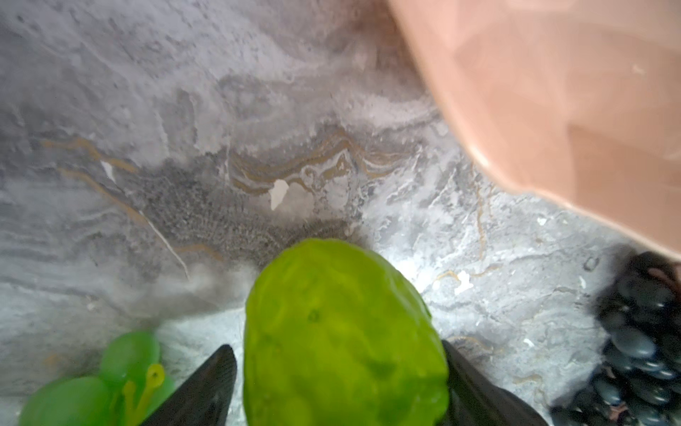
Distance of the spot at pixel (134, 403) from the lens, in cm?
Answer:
~8.6 cm
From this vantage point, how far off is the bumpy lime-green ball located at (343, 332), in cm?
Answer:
~6.9 cm
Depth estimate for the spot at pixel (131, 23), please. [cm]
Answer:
~8.1 cm
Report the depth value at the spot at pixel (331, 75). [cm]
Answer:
~9.9 cm
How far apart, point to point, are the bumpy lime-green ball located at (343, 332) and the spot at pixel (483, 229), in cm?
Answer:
~11.1 cm
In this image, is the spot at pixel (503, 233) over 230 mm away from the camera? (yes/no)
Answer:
no
